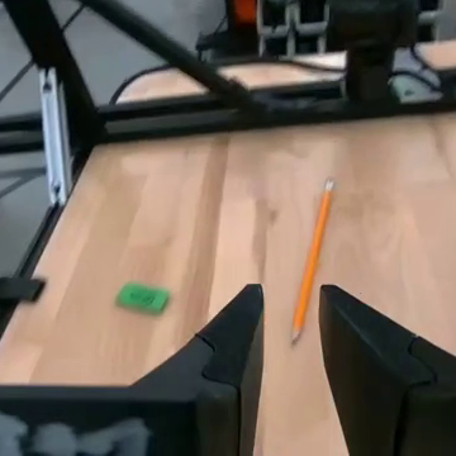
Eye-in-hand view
[request] Which side of the orange pencil @ (305, 286) is the inner side, facing the green eraser @ (145, 298), in the image, right or left?
[reply] left
[request] Which of the orange pencil @ (305, 286) or the green eraser @ (145, 298) would a right-to-left scan of the image pass over second?
[reply] the green eraser
